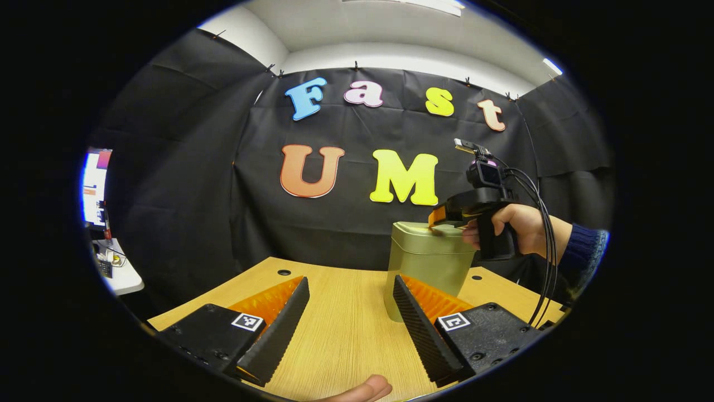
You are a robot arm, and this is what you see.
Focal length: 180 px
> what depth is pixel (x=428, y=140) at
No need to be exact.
83 centimetres
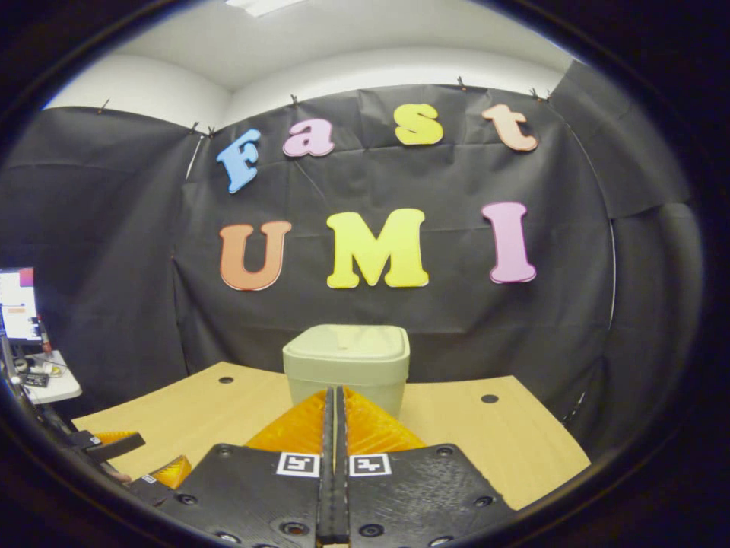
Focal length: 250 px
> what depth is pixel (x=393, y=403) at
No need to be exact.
33 centimetres
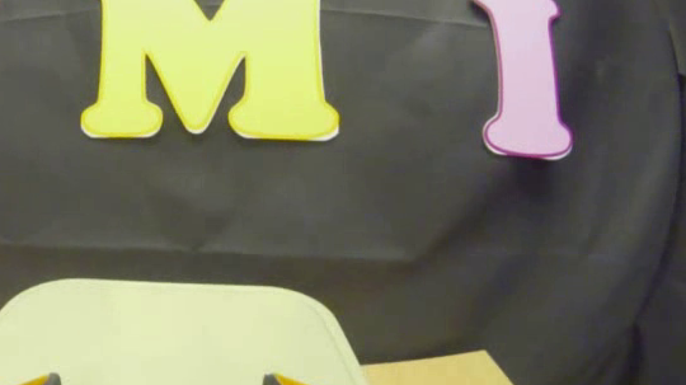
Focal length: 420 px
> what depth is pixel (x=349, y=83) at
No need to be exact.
53 centimetres
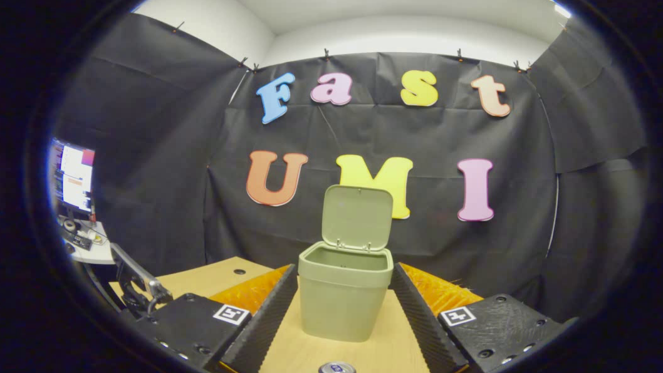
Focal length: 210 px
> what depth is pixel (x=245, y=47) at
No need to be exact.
116 centimetres
